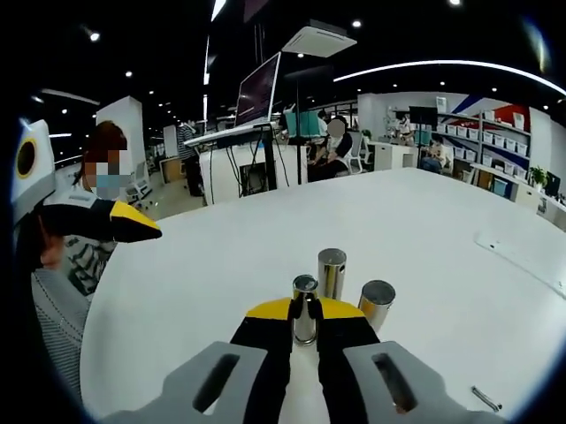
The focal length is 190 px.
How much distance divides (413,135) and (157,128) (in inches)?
252.04

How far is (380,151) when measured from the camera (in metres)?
2.957

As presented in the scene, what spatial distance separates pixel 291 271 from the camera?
20.2 cm

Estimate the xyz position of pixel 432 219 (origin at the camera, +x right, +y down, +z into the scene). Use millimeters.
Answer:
(266, 7, 293)

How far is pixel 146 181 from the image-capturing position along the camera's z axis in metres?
2.966

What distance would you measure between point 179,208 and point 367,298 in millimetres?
3041

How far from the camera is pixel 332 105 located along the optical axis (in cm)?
526.0

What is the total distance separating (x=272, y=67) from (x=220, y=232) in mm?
511

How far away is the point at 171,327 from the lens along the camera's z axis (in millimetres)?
123

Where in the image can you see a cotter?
[482, 400]

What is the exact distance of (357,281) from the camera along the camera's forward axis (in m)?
0.180

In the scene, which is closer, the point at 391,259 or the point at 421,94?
the point at 391,259

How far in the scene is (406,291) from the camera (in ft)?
0.515

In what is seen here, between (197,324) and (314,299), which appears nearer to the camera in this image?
(314,299)

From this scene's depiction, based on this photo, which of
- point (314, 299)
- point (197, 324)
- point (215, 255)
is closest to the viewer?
point (314, 299)

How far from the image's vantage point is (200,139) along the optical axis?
387 millimetres

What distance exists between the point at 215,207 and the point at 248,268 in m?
0.239

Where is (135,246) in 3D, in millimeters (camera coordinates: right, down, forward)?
(-291, 55, 247)
